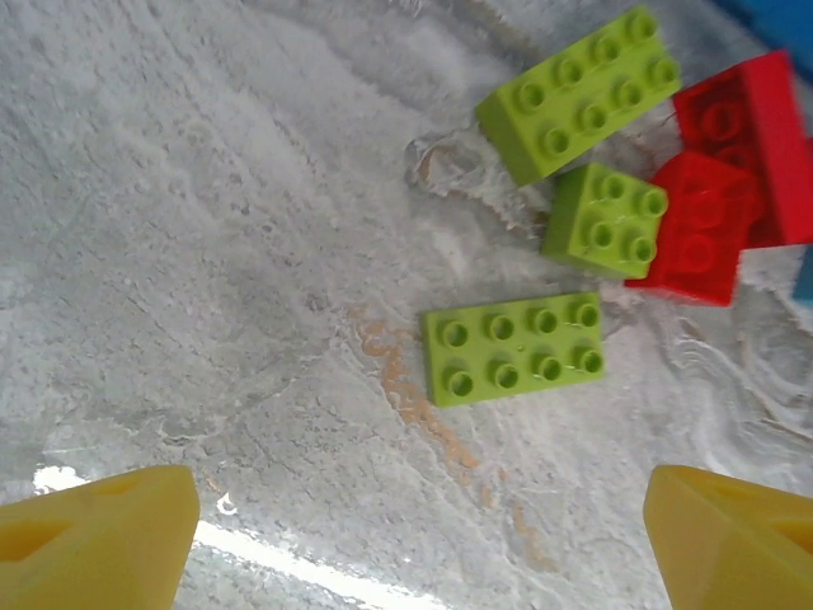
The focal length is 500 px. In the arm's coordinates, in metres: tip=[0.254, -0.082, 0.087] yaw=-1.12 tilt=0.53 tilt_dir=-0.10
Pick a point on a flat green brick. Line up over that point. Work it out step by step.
Flat green brick: at (515, 348)
Where the gripper would land: (354, 412)
Offset right in the image ≈ 0.053 m
Offset up in the image ≈ 0.020 m
Image right, in the arm's axes = (cos(yaw), sin(yaw)) = (cos(-1.12), sin(-1.12)) = (0.436, -0.900)
Image up, in the arm's axes = (-sin(yaw), cos(yaw)) = (0.900, 0.436)
Move = offset right × image right + offset up × image up = 0.053 × (0.436, -0.900) + 0.020 × (0.900, 0.436) = (0.041, -0.039) m
New position = tip + move = (0.254, -0.082) + (0.041, -0.039) = (0.295, -0.121) m
Length of the move = √(0.041² + (-0.039)²) = 0.057 m
Lined up before the move (within 0.02 m)? 0.057 ≥ 0.02, so no
